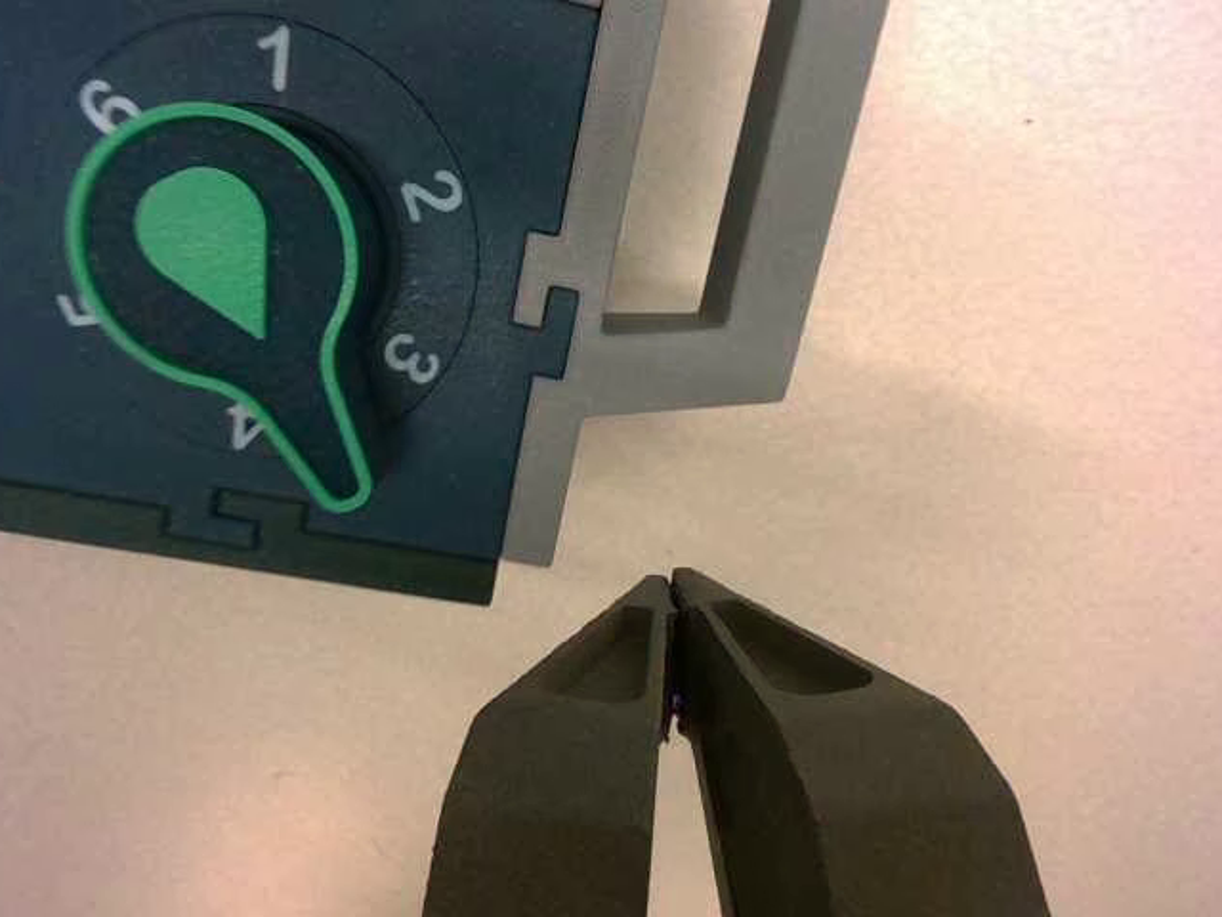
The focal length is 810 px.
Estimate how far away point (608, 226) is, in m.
0.137
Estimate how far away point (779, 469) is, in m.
0.243
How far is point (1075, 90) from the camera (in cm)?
21.8
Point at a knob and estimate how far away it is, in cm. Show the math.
Location: (230, 287)
Endpoints: (183, 382), (349, 172)
Size in the image = √((349 − 183)² + (382 − 172)²) = 268 px
Physical size ≈ 4.4 cm
Distance = focal length × physical size / size in the image = 810 × 4.4 / 268 = 13.3 cm
